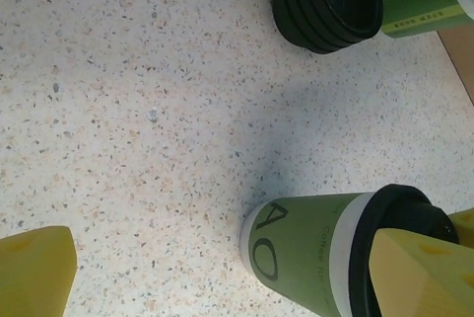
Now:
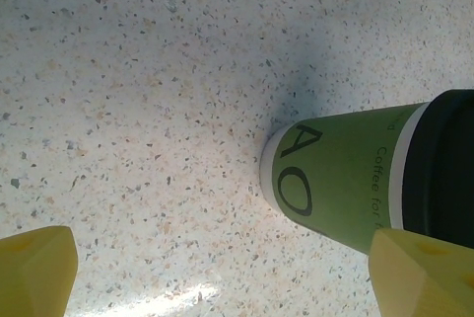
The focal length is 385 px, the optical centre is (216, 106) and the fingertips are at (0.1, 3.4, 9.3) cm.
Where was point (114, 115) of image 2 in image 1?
[107, 213]
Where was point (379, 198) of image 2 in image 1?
[323, 267]
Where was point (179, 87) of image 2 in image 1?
[161, 184]
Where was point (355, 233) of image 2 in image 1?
[314, 299]
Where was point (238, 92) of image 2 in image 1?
[212, 182]
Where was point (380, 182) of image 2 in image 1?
[324, 254]
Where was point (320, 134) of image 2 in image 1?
[286, 212]
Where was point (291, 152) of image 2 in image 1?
[264, 226]
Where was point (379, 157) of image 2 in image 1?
[324, 234]
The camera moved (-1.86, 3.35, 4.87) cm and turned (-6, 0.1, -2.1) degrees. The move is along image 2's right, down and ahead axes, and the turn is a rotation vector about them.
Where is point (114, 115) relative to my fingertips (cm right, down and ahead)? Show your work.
Same point in image 1: (107, 213)
Lens distortion: small
Corrected for the turn = (107, 213) rotated by (6, -0.1, 2.1) degrees = (106, 167)
Shift in y = 167 - 115 = 52 px
Pixels from centre = 167 - 106 = 61 px
Depth = (focal length · move down - pixels from centre · move ahead) / shift = (385 · 3.35 - 61 · 4.87) / 52 = (1289.75 - 297.07) / 52 = 992.68 / 52 = 19.1 cm
Right of the camera = (x - centre x) · depth / focal length = (114 - 216) · 19.1 / 385 = -5.1 cm
Down from the camera = (y - centre y) · depth / focal length = (115 - 106) · 19.1 / 385 = 0.4 cm
Offset = (right, down, depth) - fingertips = (-5.1, 0.4, 19.1) - (0.1, 3.4, 9.3) = (-5.2, -3.0, 9.8) cm
Would the fingertips close on that exact spot? no
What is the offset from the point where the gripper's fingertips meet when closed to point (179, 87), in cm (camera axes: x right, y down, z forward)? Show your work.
Same point in image 1: (161, 184)
Lens distortion: small
Corrected for the turn = (161, 184) rotated by (6, -0.1, 2.1) degrees = (159, 141)
Shift in y = 141 - 87 = 54 px
Pixels from centre = 141 - 106 = 35 px
Depth = (focal length · move down - pixels from centre · move ahead) / shift = (385 · 3.35 - 35 · 4.87) / 54 = (1289.75 - 170.45) / 54 = 1119.3 / 54 = 20.7 cm
Right of the camera = (x - centre x) · depth / focal length = (179 - 216) · 20.7 / 385 = -2.0 cm
Down from the camera = (y - centre y) · depth / focal length = (87 - 106) · 20.7 / 385 = -1.0 cm
Offset = (right, down, depth) - fingertips = (-2.0, -1.0, 20.7) - (0.1, 3.4, 9.3) = (-2.1, -4.4, 11.4) cm
Would the fingertips close on that exact spot? no
